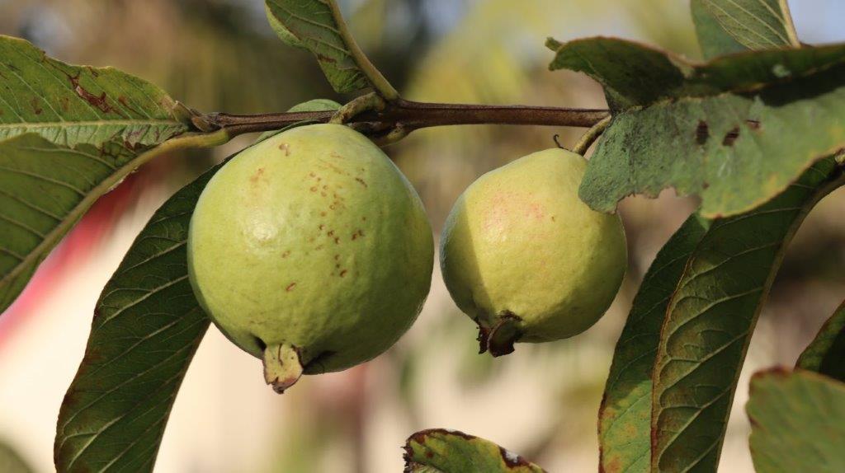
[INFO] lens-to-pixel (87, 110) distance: 15 inches
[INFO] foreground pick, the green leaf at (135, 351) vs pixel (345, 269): Pixel (345, 269)
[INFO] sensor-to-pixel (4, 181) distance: 13 inches
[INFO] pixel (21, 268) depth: 13 inches
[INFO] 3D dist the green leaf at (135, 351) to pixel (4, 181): 3 inches
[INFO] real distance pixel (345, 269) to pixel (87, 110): 3 inches
